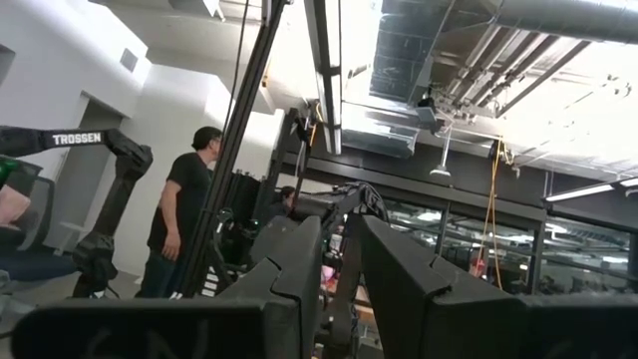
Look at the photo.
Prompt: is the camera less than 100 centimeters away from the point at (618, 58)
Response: no

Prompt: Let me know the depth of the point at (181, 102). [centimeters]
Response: Seen from the camera, the point at (181, 102) lies at a depth of 350.3 centimeters.

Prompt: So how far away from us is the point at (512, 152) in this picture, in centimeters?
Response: The camera sees the point at (512, 152) at a depth of 368.9 centimeters.

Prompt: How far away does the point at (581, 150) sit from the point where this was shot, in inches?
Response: Seen from the camera, the point at (581, 150) lies at a depth of 128.8 inches.

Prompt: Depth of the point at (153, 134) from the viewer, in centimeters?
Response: The point at (153, 134) has a depth from the camera of 347.5 centimeters.

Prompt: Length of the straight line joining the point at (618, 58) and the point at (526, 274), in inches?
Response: Measured in 3D, the distance from the point at (618, 58) to the point at (526, 274) is 99.2 inches.

